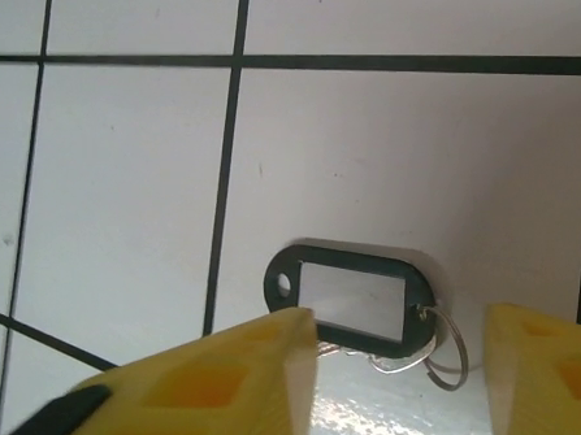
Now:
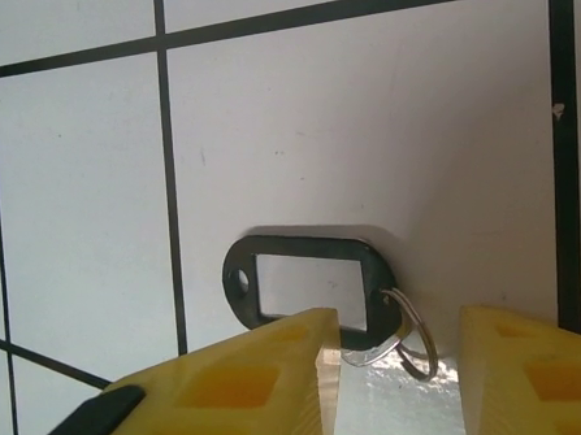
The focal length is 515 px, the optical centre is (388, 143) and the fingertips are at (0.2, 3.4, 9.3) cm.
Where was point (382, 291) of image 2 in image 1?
[420, 307]
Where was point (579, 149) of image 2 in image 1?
out of view
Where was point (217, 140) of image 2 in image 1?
[278, 156]
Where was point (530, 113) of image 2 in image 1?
[571, 175]
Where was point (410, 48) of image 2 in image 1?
[472, 106]
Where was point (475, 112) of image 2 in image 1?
[523, 167]
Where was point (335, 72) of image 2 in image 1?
[401, 114]
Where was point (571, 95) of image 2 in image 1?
out of view
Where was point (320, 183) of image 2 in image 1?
[373, 207]
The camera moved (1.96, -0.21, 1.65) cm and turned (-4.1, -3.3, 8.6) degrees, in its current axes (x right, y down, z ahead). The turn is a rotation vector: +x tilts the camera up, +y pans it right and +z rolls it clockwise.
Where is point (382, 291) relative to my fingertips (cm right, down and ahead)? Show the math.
In image 1: (420, 307)
Lens distortion: small
Without the rotation = (420, 307) rotated by (4.1, 3.3, -8.6) degrees = (470, 260)
Disparity in x = 470 - 382 = 88 px
Pixels from centre = 470 - 388 = 82 px
Depth = (focal length * move right - pixels from centre * move ahead) / disparity = (515 * 1.96 - 82 * 1.65) / 88 = (1009.4 - 135.3) / 88 = 874.1 / 88 = 9.9 cm
Right of the camera = (x - centre x) * depth / focal length = (382 - 388) * 9.9 / 515 = -0.1 cm
Down from the camera = (y - centre y) * depth / focal length = (291 - 143) * 9.9 / 515 = 2.8 cm
Offset = (right, down, depth) - fingertips = (-0.1, 2.8, 9.9) - (0.2, 3.4, 9.3) = (-0.3, -0.6, 0.6) cm
Between the fingers? maybe
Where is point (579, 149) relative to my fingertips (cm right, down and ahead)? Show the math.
In image 1: out of view, so can't triangulate
Estimated depth ≈ 8.2 cm
Right of the camera = (x - centre x) * depth / focal length = (579 - 388) * 8.2 / 515 = 3.0 cm
Down from the camera = (y - centre y) * depth / focal length = (149 - 143) * 8.2 / 515 = 0.1 cm
Offset = (right, down, depth) - fingertips = (3.0, 0.1, 8.2) - (0.2, 3.4, 9.3) = (2.8, -3.3, -1.1) cm
Between the fingers? no
